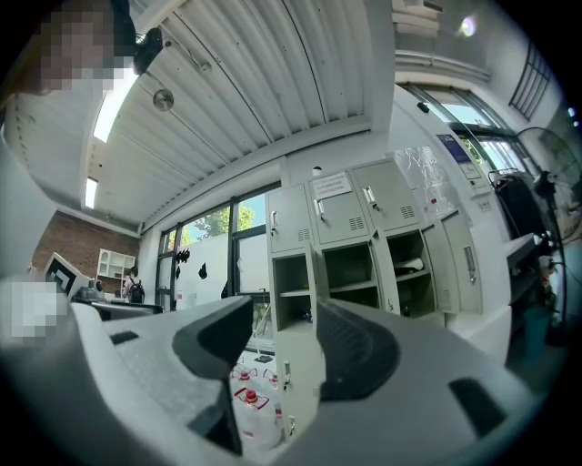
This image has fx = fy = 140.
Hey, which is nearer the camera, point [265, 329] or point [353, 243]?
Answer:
point [353, 243]
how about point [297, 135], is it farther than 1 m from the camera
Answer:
yes
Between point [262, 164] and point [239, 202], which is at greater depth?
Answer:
point [239, 202]
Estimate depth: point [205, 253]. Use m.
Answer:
2.14 m
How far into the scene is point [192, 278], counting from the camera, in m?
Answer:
2.09 m
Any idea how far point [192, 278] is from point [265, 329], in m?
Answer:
1.61 m
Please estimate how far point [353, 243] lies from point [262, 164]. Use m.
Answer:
1.58 m
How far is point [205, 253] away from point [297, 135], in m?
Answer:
2.28 m
